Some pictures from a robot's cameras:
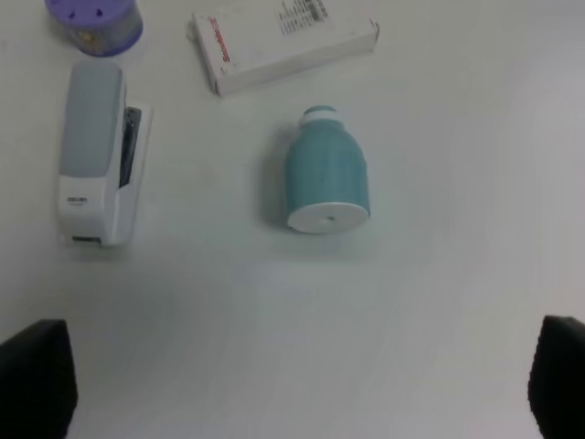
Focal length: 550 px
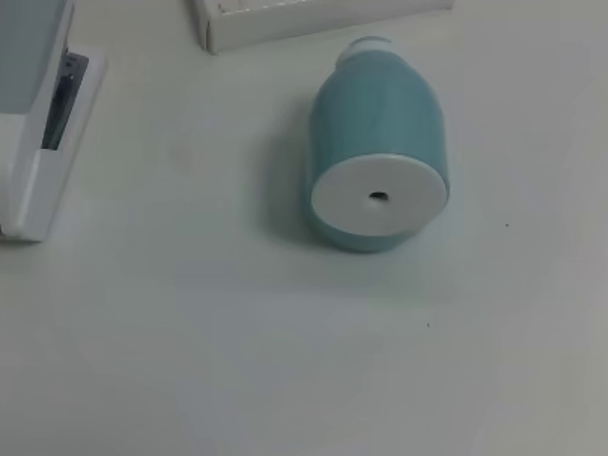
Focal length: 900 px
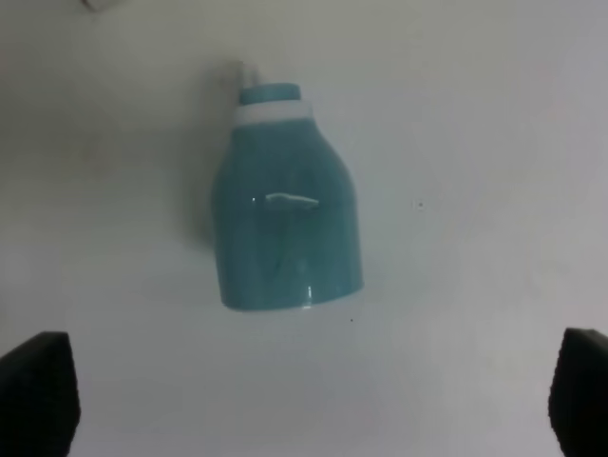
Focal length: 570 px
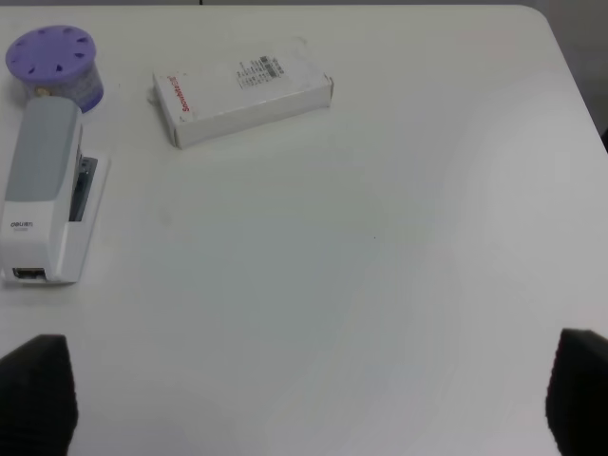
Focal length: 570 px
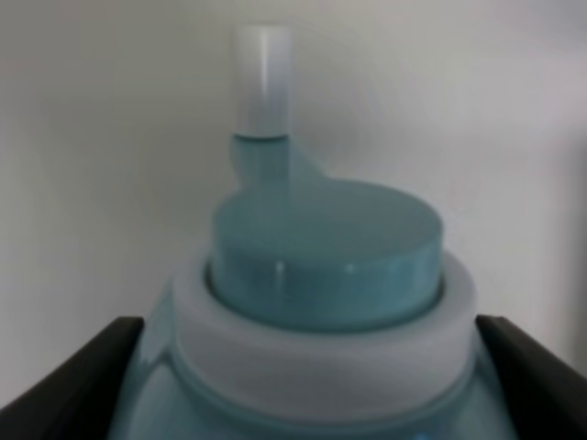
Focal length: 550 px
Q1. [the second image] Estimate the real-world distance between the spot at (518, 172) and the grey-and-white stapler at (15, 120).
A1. ~0.250 metres.

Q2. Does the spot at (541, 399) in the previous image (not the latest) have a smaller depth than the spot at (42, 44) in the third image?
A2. No.

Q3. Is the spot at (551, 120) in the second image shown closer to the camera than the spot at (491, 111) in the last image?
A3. No.

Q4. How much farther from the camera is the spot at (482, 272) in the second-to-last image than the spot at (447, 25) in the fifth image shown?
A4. 0.252 metres.

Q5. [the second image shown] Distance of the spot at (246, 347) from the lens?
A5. ~0.411 metres.

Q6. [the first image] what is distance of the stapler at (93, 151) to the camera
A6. ~0.402 metres.

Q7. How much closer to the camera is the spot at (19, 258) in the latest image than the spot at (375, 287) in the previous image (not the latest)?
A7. 0.205 metres.

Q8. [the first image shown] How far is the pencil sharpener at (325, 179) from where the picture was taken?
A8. ~0.368 metres.

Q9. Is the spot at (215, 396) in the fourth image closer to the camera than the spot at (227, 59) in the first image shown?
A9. Yes.

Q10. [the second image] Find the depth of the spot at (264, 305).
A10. ~0.423 metres.

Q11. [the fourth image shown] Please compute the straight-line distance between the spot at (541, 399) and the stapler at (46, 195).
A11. ~0.358 metres.

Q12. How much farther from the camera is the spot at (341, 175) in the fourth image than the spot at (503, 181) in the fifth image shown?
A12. 0.304 metres.

